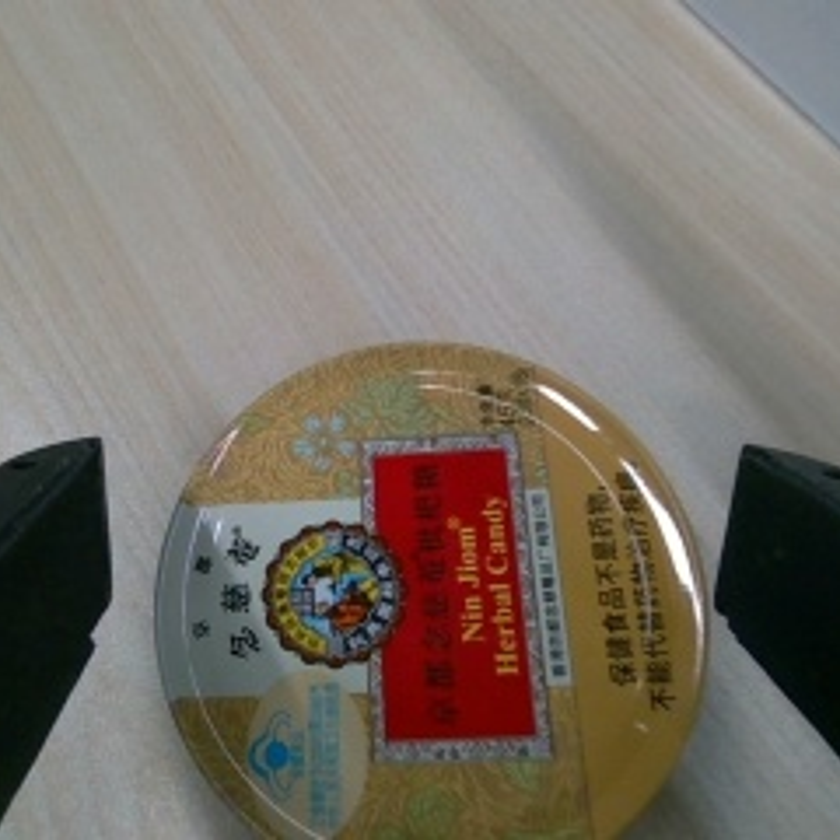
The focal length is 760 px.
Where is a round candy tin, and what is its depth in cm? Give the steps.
Position in the image: (435, 593)
Edges: (159, 589), (701, 589)
Size in the image = 701 - 159 = 542 px
Actual size ~ 6.8 cm
Depth = focal length * actual size / size in the image = 760 * 6.8 / 542 = 9.5 cm
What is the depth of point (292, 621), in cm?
9.6
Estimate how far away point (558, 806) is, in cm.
8.7
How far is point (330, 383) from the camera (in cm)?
10.7
